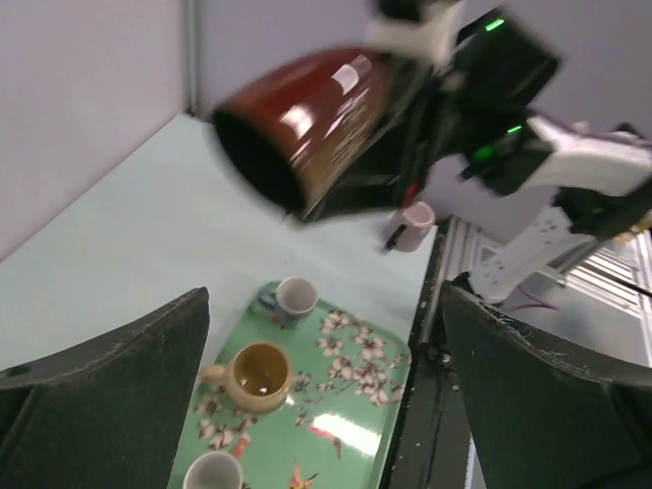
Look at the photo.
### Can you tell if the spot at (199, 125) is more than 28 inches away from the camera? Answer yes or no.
yes

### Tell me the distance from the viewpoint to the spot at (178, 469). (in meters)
0.549 meters

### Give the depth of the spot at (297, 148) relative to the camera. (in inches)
6.9 inches

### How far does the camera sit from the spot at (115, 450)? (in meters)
0.084 meters

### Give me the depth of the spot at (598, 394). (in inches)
2.5 inches

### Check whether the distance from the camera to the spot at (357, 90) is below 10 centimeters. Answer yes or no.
no

